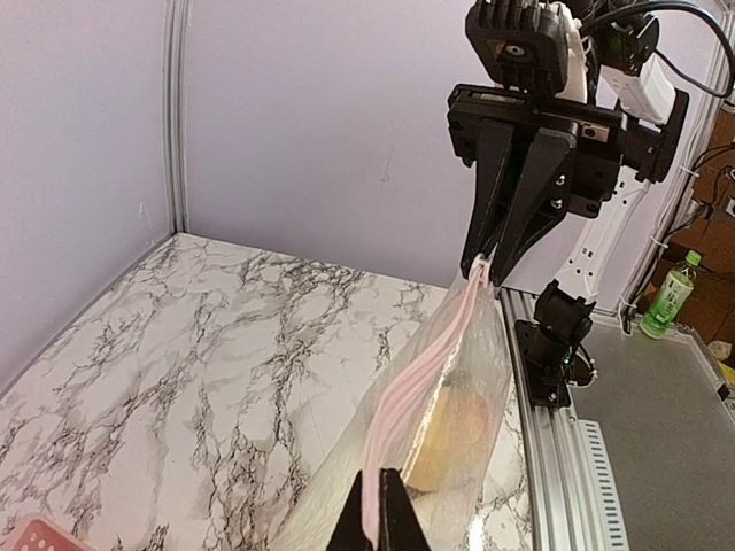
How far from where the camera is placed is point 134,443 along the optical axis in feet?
1.21

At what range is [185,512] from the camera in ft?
1.04

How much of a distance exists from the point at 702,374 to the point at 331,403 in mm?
780

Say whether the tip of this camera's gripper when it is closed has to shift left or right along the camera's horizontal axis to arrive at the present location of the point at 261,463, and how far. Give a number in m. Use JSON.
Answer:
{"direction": "left", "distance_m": 0.127}

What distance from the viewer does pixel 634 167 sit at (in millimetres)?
413

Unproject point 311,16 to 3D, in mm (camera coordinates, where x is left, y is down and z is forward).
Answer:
(109, -461, 557)

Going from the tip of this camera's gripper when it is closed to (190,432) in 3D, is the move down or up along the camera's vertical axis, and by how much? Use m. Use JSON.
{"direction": "down", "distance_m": 0.123}

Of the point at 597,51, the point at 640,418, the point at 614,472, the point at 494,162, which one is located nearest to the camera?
the point at 494,162

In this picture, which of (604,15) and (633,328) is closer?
(604,15)

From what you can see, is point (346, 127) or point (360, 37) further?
point (346, 127)

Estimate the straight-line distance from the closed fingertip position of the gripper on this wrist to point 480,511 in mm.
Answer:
363

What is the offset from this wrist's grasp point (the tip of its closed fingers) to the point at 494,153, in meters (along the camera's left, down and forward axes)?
(-0.059, -0.118, 0.087)

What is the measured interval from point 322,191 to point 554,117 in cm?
59.3

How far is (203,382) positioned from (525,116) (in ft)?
1.55

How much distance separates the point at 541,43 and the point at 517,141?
7.3 centimetres

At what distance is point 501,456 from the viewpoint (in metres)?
0.44

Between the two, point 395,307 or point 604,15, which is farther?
point 395,307

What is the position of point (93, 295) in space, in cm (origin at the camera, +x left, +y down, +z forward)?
(49.4, 2.2, 55.9)

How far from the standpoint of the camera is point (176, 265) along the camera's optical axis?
2.212 ft

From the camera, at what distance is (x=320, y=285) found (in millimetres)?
694

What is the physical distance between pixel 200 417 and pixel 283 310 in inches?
9.42

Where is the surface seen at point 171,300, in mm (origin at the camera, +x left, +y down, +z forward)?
(341, 28, 591)

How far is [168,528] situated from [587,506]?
0.48m

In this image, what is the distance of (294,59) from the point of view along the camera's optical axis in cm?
60.1

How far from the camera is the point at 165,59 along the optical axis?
0.59 meters

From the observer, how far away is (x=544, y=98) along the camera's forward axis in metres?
0.18

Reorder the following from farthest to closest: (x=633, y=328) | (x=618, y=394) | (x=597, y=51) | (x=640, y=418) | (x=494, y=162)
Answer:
(x=633, y=328), (x=618, y=394), (x=640, y=418), (x=597, y=51), (x=494, y=162)
